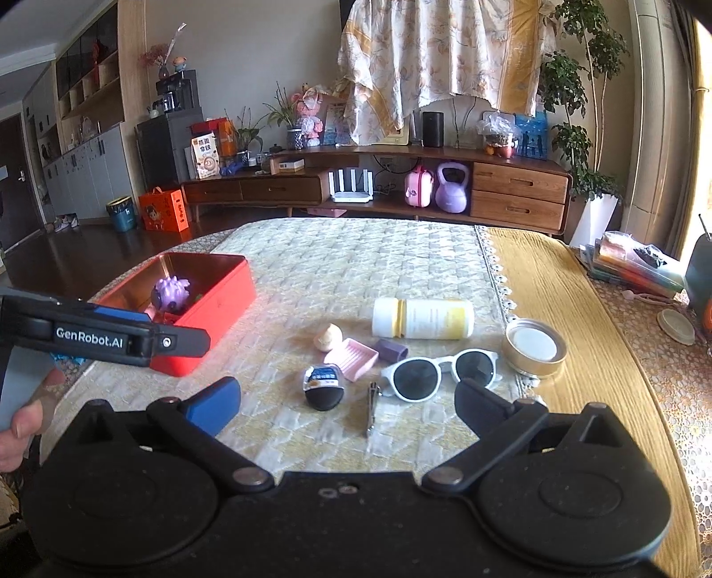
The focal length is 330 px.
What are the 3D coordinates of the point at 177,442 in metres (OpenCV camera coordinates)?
(-0.040, 0.033, 0.066)

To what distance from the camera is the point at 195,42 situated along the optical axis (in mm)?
1768

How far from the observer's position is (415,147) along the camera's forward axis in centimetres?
169.8

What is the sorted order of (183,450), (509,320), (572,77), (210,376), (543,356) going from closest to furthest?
(183,450) < (543,356) < (210,376) < (509,320) < (572,77)

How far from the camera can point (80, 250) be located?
2.269 m

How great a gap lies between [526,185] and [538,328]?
4.574 feet

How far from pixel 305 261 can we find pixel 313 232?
0.124 m

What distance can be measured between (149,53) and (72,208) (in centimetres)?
234.6

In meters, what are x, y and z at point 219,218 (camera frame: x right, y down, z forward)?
(-0.972, -0.638, 2.288)

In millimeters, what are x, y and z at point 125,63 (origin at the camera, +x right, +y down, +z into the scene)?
(-1943, -2079, 1785)

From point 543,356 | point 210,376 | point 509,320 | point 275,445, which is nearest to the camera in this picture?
point 275,445

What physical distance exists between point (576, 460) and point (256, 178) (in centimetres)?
213.7

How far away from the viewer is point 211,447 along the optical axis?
6.4 centimetres

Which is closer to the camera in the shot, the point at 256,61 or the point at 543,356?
the point at 543,356

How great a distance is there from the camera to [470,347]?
1.160 ft

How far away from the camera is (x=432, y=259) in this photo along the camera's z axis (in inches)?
20.90

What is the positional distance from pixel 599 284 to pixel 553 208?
1204mm

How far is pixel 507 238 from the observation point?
1.970 feet

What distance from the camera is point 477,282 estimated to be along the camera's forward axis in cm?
46.7

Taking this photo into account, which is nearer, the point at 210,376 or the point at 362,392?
the point at 362,392

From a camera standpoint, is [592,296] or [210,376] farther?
[592,296]

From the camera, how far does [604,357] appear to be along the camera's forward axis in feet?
1.025

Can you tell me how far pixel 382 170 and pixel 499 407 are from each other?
2.075 m
